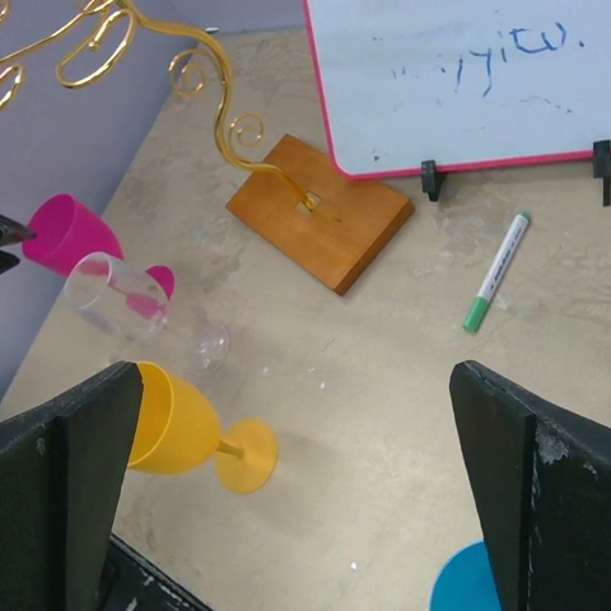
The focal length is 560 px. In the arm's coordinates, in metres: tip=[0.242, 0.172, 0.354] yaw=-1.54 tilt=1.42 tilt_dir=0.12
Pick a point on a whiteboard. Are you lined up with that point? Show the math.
Whiteboard: pixel (486, 83)
Spot straight below the gripper: (522, 524)
Gap right in the image: about 0.050 m, ignoring height (the point only appears left of the landing spot because of the viewpoint)
Gap up in the image: about 0.354 m
Image right, in the arm's axes = (cos(yaw), sin(yaw)) = (cos(-1.54), sin(-1.54)) = (0.031, -1.000)
Image up, in the arm's axes = (-sin(yaw), cos(yaw)) = (1.000, 0.031)
Move = gap right * image right + gap up * image up = 0.050 * (0.031, -1.000) + 0.354 * (1.000, 0.031) = (0.356, -0.039) m
Goal = tip + move = (0.242, 0.172) + (0.356, -0.039) = (0.598, 0.133) m
Length of the move = sqrt(0.356^2 + (-0.039)^2) = 0.358 m
Lined up (within 0.02 m)? 0.358 >= 0.02, so no
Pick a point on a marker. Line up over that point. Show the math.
Marker: pixel (521, 223)
Spot straight below the gripper: (522, 524)
Gap right in the image: about 0.047 m
Gap up in the image: about 0.256 m
Image right, in the arm's axes = (cos(yaw), sin(yaw)) = (cos(-1.54), sin(-1.54)) = (0.031, -1.000)
Image up, in the arm's axes = (-sin(yaw), cos(yaw)) = (1.000, 0.031)
Move = gap right * image right + gap up * image up = 0.047 * (0.031, -1.000) + 0.256 * (1.000, 0.031) = (0.257, -0.039) m
Goal = tip + move = (0.242, 0.172) + (0.257, -0.039) = (0.499, 0.133) m
Length of the move = sqrt(0.257^2 + (-0.039)^2) = 0.260 m
Already lined up (within 0.02 m)? 0.260 >= 0.02, so no
